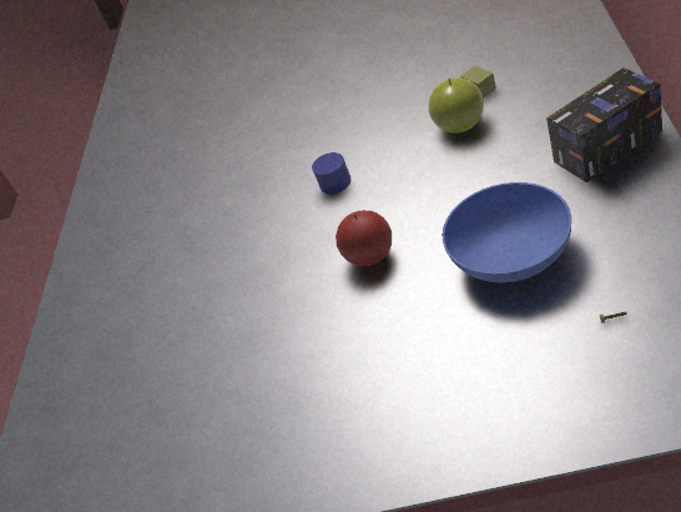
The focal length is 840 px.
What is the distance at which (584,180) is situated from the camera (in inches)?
41.14

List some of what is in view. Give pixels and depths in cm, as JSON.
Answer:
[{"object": "box", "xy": [605, 124], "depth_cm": 100.6}, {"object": "cylinder", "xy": [332, 172], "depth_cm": 115.7}, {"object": "bowl", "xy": [508, 231], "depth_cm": 102.0}, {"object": "block", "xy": [480, 79], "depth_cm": 122.1}]

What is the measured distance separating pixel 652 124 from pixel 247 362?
582 mm

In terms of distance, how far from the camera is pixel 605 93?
40.82 inches

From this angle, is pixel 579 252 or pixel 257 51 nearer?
pixel 579 252

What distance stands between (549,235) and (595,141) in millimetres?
131

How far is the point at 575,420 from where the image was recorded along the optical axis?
32.27 inches

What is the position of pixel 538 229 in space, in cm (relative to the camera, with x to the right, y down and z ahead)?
(23.7, -3.2, 100.5)

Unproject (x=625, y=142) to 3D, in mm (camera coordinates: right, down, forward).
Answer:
(354, -140, 1042)

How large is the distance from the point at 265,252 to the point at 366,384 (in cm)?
28.5

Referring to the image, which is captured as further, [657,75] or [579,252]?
[657,75]

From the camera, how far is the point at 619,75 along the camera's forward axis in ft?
3.45

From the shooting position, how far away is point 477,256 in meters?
1.01

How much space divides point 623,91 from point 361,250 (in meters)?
0.38

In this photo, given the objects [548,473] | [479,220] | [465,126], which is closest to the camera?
[548,473]

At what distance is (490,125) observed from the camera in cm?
118.2

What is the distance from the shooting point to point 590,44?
4.086 ft

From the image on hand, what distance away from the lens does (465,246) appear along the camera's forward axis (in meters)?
1.01
